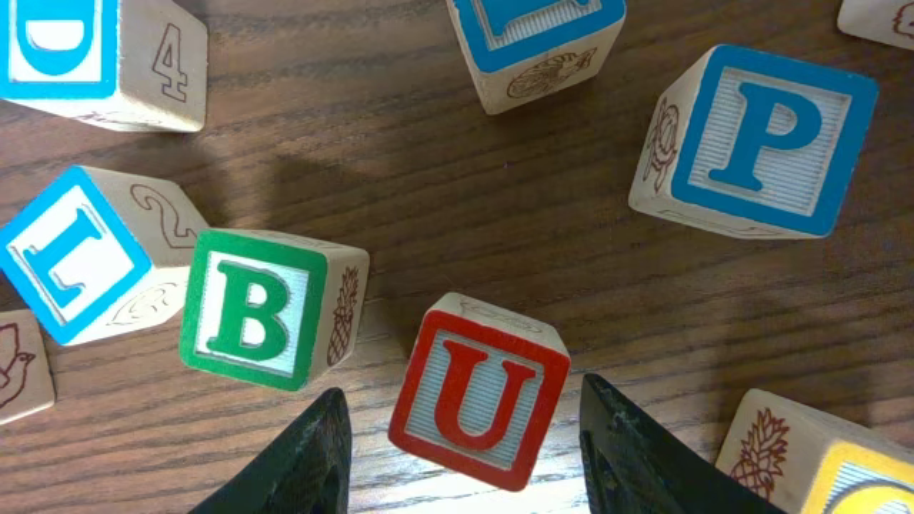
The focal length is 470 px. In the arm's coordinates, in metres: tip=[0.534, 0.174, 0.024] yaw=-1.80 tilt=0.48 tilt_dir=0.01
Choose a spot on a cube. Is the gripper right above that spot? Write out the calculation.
Cube: at (487, 371)
Going straight down, the gripper lands at: (451, 424)
Error right in the image ≈ 0.007 m
Error up in the image ≈ 0.012 m
Image right, in the arm's axes = (cos(yaw), sin(yaw)) = (cos(-1.80), sin(-1.80)) = (-0.227, -0.974)
Image up, in the arm's axes = (-sin(yaw), cos(yaw)) = (0.974, -0.227)
Move = error right × image right + error up × image up = 0.007 × (-0.227, -0.974) + 0.012 × (0.974, -0.227) = (0.010, -0.010) m
Target = tip + move = (0.534, 0.174) + (0.010, -0.010) = (0.544, 0.164) m
Length of the move = √(0.010² + (-0.010)²) = 0.014 m
Lined up (within 0.02 m)? 0.014 < 0.02, so yes
